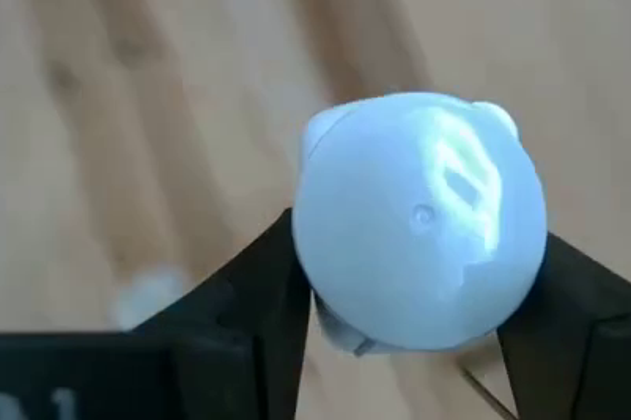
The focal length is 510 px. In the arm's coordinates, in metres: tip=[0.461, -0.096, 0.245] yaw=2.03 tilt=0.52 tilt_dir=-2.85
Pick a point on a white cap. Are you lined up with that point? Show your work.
White cap: pixel (419, 214)
Where the gripper would land: (387, 232)
Gap right in the image ≈ -0.002 m
Gap up in the image ≈ 0.003 m
Image right, in the arm's axes = (cos(yaw), sin(yaw)) = (cos(2.03), sin(2.03)) = (-0.443, 0.896)
Image up, in the arm's axes = (-sin(yaw), cos(yaw)) = (-0.896, -0.443)
Move = gap right × image right + gap up × image up = -0.002 × (-0.443, 0.896) + 0.003 × (-0.896, -0.443) = (-0.002, -0.003) m
New position = tip + move = (0.461, -0.096) + (-0.002, -0.003) = (0.459, -0.099) m
Distance to move = √((-0.002)² + (-0.003)²) = 0.004 m
Lined up (within 0.02 m)? 0.004 < 0.02, so yes
